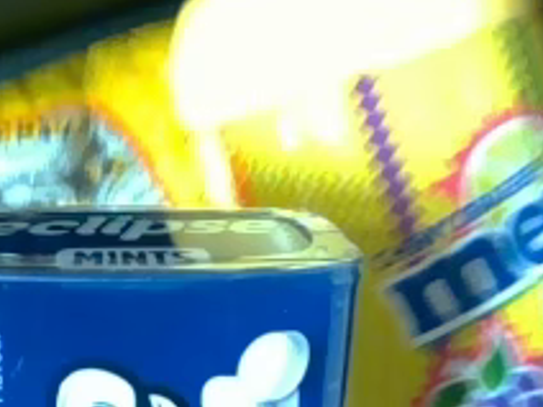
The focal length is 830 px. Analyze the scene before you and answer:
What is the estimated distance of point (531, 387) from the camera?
0.402ft

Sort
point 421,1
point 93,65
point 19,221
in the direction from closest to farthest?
point 19,221 < point 421,1 < point 93,65

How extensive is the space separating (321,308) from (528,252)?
61mm

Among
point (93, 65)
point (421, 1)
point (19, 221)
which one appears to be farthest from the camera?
point (93, 65)

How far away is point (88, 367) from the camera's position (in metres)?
0.07

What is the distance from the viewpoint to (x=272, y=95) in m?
0.12

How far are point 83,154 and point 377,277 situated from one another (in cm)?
6.7

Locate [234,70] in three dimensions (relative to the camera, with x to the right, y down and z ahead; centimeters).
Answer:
(-0.6, -1.9, 12.0)

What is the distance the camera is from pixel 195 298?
0.214 ft

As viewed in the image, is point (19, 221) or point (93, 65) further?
point (93, 65)

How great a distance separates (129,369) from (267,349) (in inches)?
0.44

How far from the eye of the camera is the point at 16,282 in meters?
0.06

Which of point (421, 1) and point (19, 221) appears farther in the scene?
point (421, 1)

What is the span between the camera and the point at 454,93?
117 millimetres

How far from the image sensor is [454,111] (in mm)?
117

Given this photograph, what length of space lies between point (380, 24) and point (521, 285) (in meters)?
0.04

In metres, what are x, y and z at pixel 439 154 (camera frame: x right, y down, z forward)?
(0.021, -0.006, 0.117)

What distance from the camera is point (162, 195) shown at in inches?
6.20

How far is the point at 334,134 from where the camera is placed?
0.12m

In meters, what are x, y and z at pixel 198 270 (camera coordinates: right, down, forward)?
(-0.006, 0.005, 0.065)
